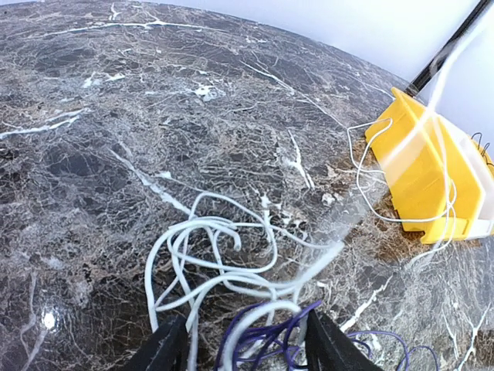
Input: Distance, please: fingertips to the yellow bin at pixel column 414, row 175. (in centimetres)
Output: 24.6
